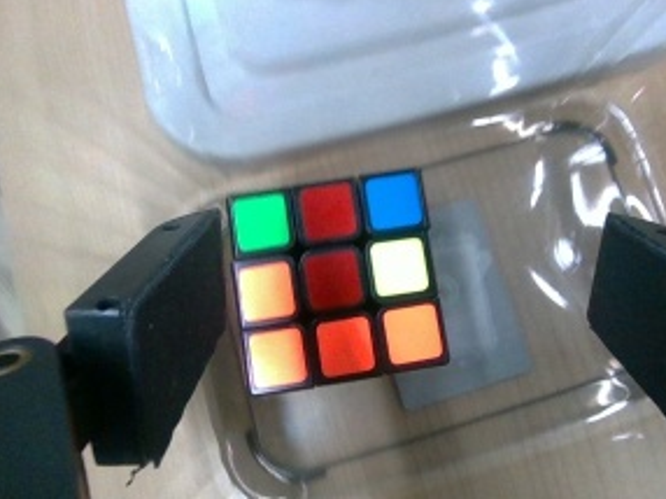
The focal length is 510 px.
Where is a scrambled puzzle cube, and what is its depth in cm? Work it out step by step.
Location: (331, 271)
Opposite edges: (320, 185), (349, 379)
Size in pixels = √((349 - 320)² + (379 - 185)²) = 196 px
Physical size ≈ 5.5 cm
Depth = focal length · physical size / size in pixels = 510 · 5.5 / 196 = 14.3 cm
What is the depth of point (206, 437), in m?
0.190
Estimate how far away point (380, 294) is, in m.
0.144
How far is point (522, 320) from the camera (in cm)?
20.0
